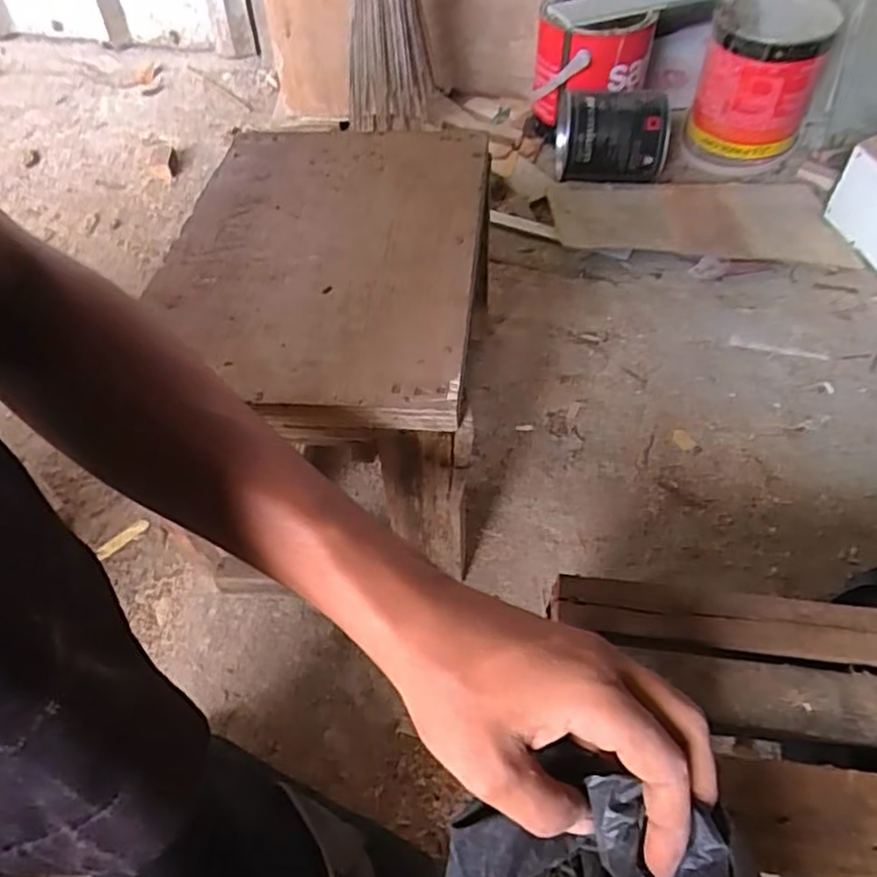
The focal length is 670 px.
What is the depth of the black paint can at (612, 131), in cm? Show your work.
Endpoints: (555, 136), (670, 136)
Physical size ~ 14.9 cm
Size in pixels = 670 - 555 = 115 px
Depth = focal length * physical size / size in pixels = 670 * 14.9 / 115 = 86.8 cm
